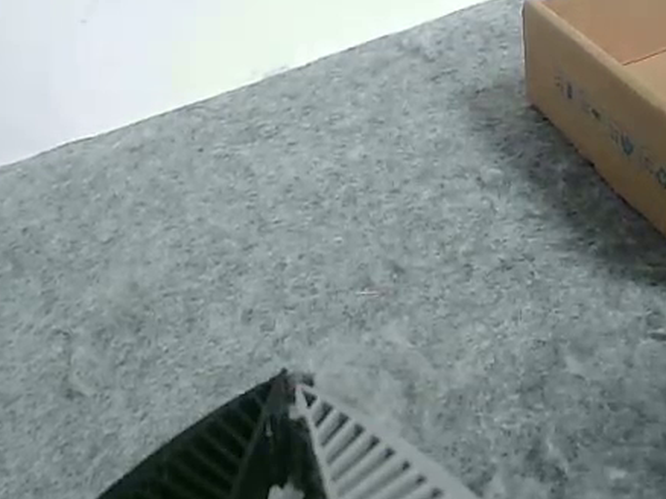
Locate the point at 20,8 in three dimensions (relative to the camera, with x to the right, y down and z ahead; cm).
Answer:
(-19.0, -14.7, 42.4)

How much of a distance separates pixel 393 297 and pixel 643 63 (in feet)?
0.678

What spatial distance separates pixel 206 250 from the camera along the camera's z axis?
351 millimetres

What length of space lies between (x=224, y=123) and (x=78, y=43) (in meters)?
0.105

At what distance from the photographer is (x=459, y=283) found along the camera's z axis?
0.956 ft

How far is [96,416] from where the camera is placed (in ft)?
0.918

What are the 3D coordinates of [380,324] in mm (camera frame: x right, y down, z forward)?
(20, 31, 284)

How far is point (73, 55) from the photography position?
44.7 cm

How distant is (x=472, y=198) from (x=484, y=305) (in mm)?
72

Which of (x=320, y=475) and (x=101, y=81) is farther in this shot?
(x=101, y=81)

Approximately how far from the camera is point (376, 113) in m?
0.416

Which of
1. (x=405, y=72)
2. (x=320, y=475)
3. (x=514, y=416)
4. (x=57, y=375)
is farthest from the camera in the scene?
(x=405, y=72)

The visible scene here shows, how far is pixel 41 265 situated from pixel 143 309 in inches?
3.43

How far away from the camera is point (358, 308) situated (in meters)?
0.294

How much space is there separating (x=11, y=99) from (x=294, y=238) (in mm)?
240

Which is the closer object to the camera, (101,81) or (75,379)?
(75,379)

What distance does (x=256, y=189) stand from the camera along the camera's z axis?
1.263ft

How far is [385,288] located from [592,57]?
0.440ft

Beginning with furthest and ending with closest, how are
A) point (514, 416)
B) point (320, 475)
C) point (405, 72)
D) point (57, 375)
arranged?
point (405, 72) > point (57, 375) > point (514, 416) > point (320, 475)

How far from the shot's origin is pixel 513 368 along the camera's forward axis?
0.828 feet

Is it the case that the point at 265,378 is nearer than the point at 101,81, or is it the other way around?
the point at 265,378

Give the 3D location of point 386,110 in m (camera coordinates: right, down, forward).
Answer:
(0.032, -0.083, 0.416)

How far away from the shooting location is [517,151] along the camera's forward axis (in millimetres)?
355
